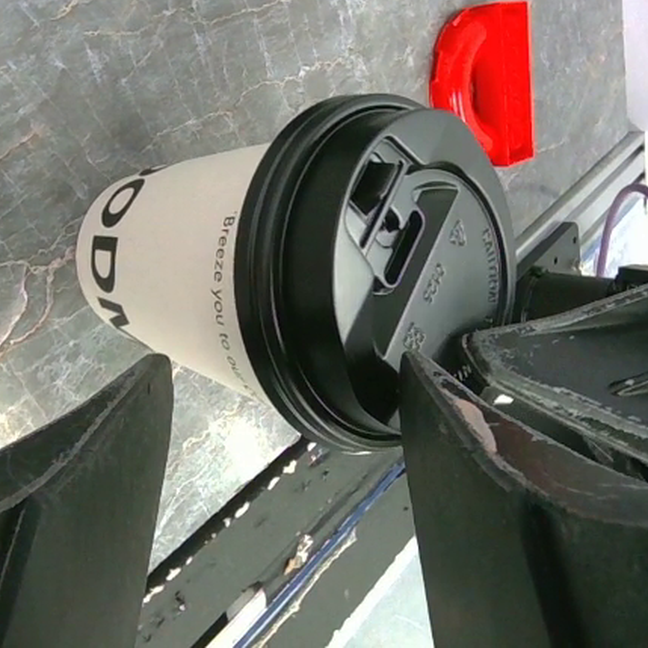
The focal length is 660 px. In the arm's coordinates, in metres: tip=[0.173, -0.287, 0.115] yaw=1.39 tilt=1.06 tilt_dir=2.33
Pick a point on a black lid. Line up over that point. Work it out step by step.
Black lid: pixel (376, 266)
Spot straight below the gripper: (282, 368)
Offset right in the picture ≈ 0.017 m
Offset up in the picture ≈ 0.023 m
Picture right, in the arm's axes = (cos(yaw), sin(yaw)) = (cos(1.39), sin(1.39)) = (0.180, 0.984)
Picture up, in the arm's axes = (-sin(yaw), cos(yaw)) = (-0.984, 0.180)
Move = offset right × picture right + offset up × picture up = 0.017 × (0.180, 0.984) + 0.023 × (-0.984, 0.180) = (-0.020, 0.021) m
Goal = tip + move = (0.173, -0.287) + (-0.020, 0.021) = (0.153, -0.266) m
Distance to move = √((-0.020)² + 0.021²) = 0.029 m
Lined up already (within 0.02 m)? 0.029 ≥ 0.02, so no
